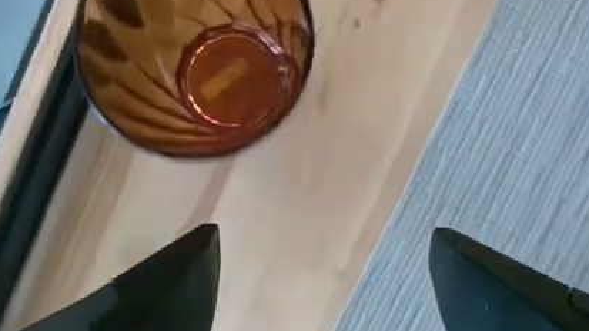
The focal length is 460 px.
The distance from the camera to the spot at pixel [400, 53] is 288 millimetres.
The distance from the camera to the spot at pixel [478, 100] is 288 millimetres.
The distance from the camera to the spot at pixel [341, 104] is 290 millimetres.
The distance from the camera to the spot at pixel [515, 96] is 288 millimetres.
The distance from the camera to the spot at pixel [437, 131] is 289 millimetres.
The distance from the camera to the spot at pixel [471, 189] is 290 millimetres.
